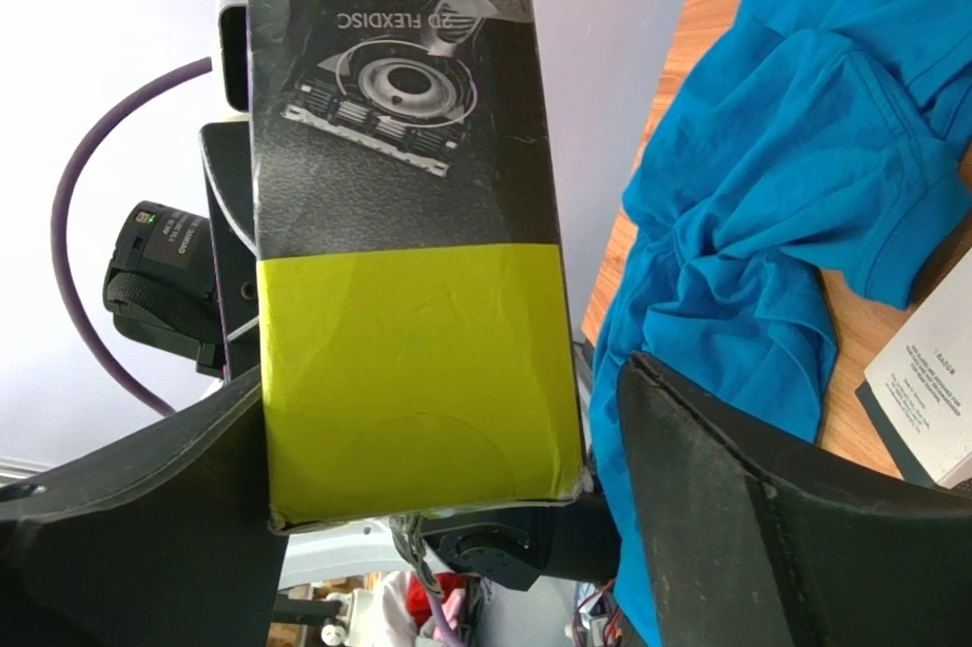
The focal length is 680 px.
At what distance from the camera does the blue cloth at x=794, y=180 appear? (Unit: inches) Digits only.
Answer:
13.6
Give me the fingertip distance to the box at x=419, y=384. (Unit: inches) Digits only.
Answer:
1.6
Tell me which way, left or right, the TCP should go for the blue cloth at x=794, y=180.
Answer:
right
